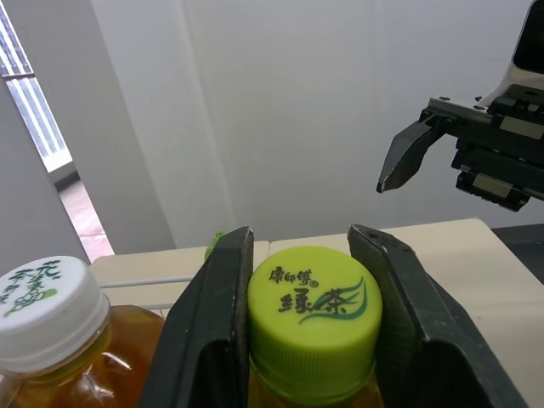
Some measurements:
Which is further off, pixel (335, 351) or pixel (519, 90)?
pixel (519, 90)

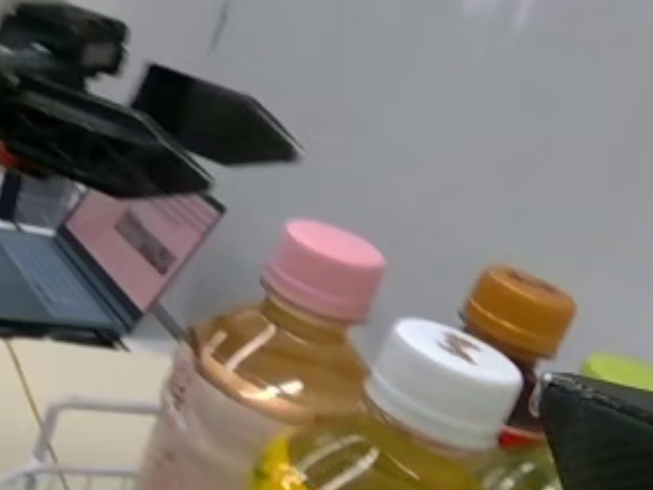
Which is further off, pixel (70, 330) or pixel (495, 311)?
pixel (70, 330)

